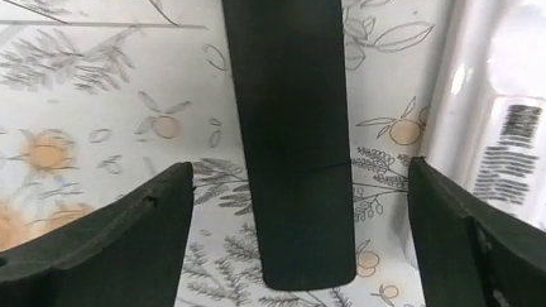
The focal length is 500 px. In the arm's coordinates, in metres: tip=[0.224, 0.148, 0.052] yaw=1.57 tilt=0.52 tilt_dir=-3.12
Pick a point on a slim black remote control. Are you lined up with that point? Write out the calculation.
Slim black remote control: at (282, 81)
Going straight down, the gripper lands at: (303, 133)
Gap right in the image ≈ -0.007 m
Gap up in the image ≈ 0.019 m
Image right, in the arm's axes = (cos(yaw), sin(yaw)) = (cos(1.57), sin(1.57)) = (0.001, 1.000)
Image up, in the arm's axes = (-sin(yaw), cos(yaw)) = (-1.000, 0.001)
Move = gap right × image right + gap up × image up = -0.007 × (0.001, 1.000) + 0.019 × (-1.000, 0.001) = (-0.019, -0.007) m
New position = tip + move = (0.224, 0.148) + (-0.019, -0.007) = (0.205, 0.141) m
Distance to move = √((-0.019)² + (-0.007)²) = 0.02025 m
Lined up (within 0.02 m)? 0.02025 ≥ 0.02, so no
